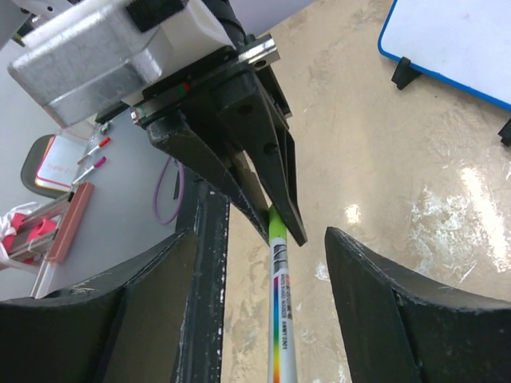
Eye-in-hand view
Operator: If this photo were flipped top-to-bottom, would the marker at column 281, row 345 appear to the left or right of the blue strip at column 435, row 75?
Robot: left
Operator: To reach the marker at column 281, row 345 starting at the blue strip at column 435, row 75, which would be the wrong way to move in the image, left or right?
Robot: right
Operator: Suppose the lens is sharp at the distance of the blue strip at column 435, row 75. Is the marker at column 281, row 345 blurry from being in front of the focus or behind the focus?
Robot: in front of the focus
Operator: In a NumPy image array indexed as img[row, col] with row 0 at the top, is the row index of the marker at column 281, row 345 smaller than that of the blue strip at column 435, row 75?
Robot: no
